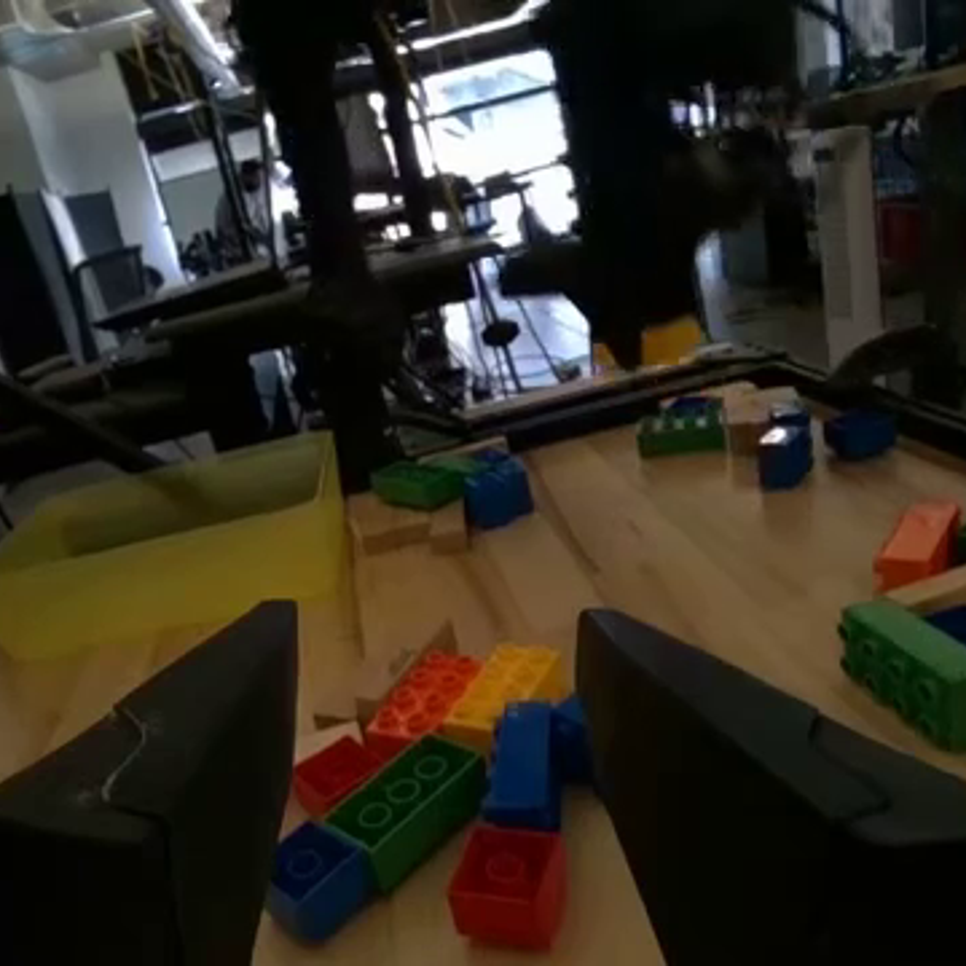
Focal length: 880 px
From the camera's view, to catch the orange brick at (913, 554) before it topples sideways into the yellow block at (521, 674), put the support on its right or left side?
Left.
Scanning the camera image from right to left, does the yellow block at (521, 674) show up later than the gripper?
No.
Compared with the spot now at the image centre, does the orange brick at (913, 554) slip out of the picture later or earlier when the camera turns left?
Earlier.
